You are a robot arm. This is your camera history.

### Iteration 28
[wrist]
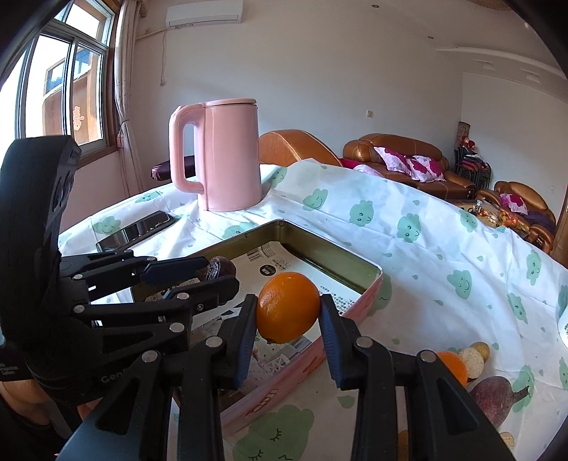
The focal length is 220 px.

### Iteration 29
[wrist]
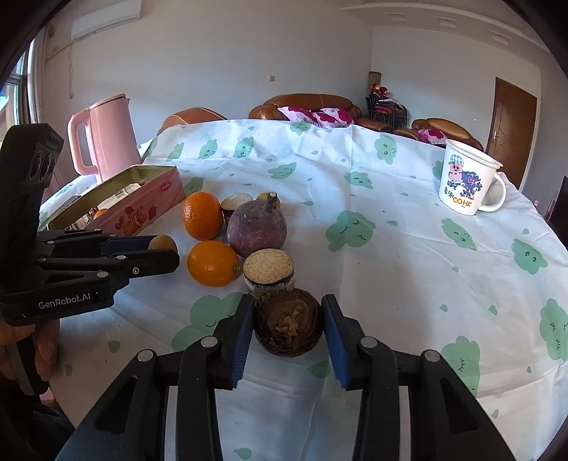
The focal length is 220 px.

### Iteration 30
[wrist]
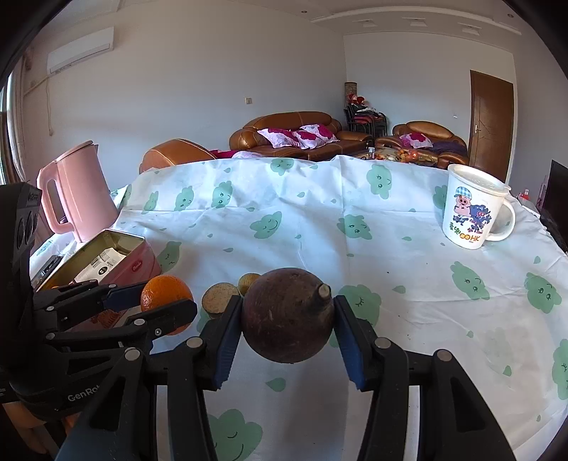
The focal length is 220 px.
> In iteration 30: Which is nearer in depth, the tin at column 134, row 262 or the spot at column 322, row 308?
the spot at column 322, row 308

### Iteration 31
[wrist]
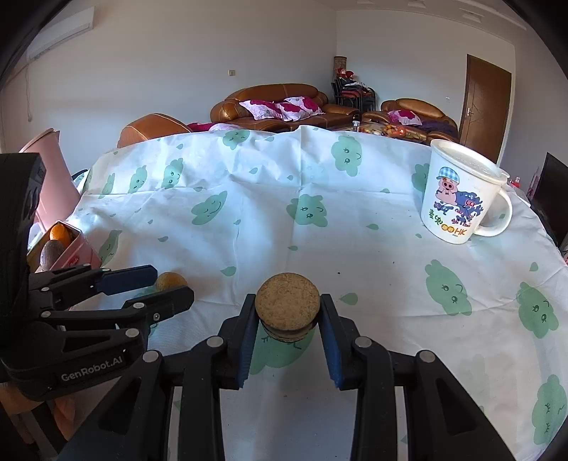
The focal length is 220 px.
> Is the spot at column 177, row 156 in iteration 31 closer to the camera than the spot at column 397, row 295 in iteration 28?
no

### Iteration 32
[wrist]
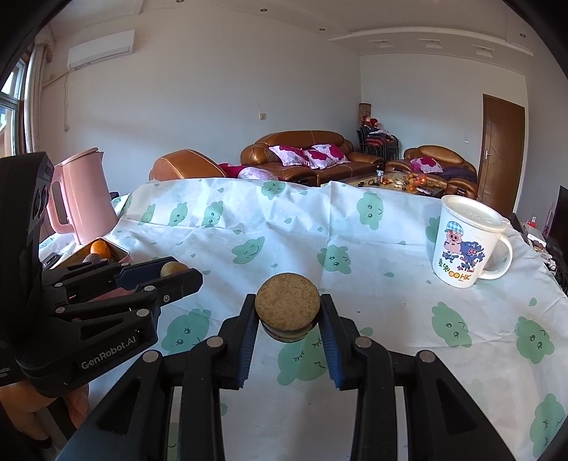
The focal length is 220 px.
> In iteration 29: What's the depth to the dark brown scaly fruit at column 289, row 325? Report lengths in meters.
about 0.10 m
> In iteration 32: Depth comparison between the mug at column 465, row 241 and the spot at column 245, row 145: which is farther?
the spot at column 245, row 145
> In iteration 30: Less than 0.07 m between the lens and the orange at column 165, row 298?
no
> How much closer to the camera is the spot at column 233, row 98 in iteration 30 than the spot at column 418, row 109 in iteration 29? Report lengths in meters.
0.63 m
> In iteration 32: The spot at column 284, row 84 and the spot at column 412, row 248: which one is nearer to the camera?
the spot at column 412, row 248
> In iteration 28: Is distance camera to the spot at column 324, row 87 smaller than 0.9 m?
no
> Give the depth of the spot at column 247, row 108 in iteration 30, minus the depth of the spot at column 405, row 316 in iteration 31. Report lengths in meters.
2.34 m
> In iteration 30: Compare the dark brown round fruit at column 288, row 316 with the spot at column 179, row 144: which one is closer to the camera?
the dark brown round fruit at column 288, row 316
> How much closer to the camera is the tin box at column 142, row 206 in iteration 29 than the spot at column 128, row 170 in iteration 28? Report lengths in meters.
1.27 m
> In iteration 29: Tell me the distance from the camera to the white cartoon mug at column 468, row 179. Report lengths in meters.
about 0.22 m
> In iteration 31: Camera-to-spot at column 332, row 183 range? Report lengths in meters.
about 0.29 m
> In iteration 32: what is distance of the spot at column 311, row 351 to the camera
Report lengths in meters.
about 0.16 m
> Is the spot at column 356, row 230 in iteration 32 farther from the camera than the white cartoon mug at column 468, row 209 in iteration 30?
yes
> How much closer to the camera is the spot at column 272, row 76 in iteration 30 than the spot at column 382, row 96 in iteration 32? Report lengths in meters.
0.82 m
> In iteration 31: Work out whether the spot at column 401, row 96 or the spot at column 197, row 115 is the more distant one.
the spot at column 401, row 96
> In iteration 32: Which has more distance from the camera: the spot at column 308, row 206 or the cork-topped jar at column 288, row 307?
the spot at column 308, row 206
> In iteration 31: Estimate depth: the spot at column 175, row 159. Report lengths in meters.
about 0.32 m
